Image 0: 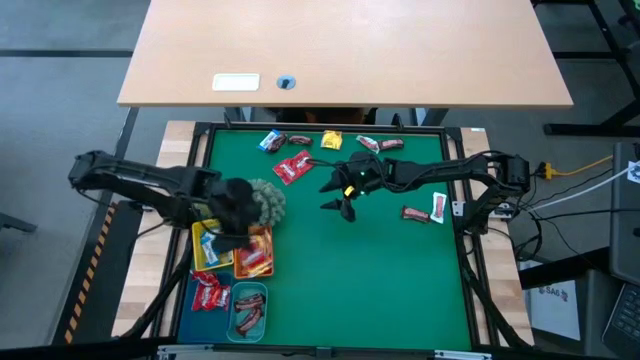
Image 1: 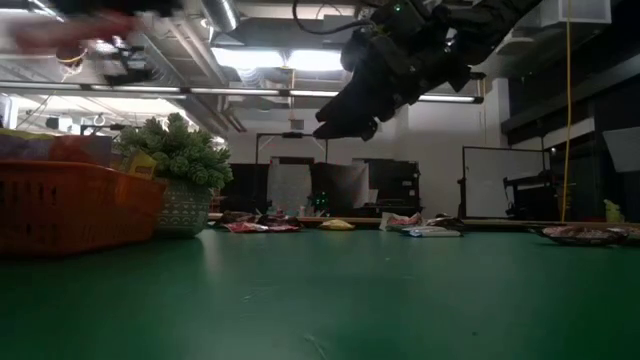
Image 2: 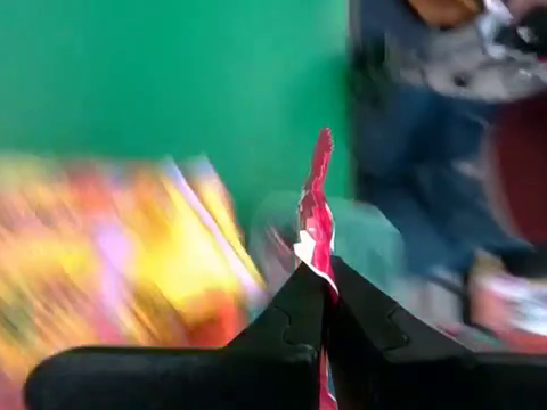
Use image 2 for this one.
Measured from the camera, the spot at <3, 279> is 17.7 centimetres away.
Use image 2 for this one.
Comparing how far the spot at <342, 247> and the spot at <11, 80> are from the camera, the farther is the spot at <342, 247>.
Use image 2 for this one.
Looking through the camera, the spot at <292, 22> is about 35.6 centimetres away.
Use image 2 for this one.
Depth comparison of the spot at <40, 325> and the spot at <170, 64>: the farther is the spot at <170, 64>.
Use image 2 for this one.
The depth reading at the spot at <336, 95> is 39.1 centimetres.
